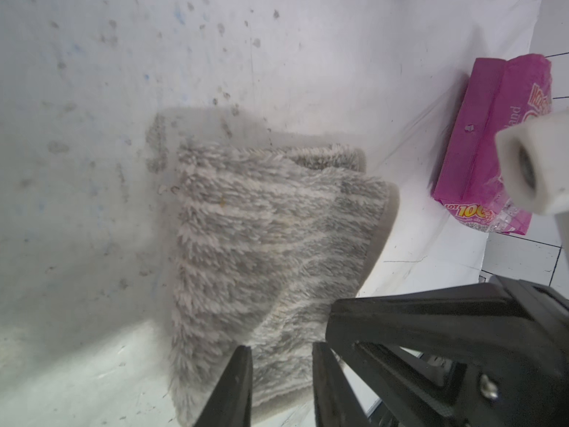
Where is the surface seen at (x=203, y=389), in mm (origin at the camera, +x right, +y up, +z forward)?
(-37, -75, 110)

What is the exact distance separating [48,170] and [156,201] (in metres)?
0.03

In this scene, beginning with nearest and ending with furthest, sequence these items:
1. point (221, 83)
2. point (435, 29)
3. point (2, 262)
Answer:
point (2, 262) < point (221, 83) < point (435, 29)

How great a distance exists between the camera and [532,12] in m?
0.36

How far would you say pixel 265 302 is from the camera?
120mm

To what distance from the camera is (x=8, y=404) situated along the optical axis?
3.02 inches

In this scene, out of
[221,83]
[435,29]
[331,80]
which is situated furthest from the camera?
[435,29]

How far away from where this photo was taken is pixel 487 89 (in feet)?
0.79

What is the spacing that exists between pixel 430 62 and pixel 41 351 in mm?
281

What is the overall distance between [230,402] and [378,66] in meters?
0.18

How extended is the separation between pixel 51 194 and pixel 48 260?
20 millimetres

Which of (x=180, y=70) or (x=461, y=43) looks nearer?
(x=180, y=70)

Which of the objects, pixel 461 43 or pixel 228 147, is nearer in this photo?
pixel 228 147

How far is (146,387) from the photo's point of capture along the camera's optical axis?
0.11 meters

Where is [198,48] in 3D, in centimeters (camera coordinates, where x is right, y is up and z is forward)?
(-3.2, 5.7, 8.9)

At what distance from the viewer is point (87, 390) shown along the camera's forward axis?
0.09 meters

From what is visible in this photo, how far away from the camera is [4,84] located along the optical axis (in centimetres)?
6.1

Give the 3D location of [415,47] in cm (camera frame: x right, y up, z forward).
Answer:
(9.3, 11.2, 18.3)

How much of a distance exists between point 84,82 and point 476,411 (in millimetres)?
176

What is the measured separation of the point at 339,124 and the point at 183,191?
0.10 meters

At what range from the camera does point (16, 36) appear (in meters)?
0.06

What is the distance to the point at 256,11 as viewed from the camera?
100 mm

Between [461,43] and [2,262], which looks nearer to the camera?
[2,262]
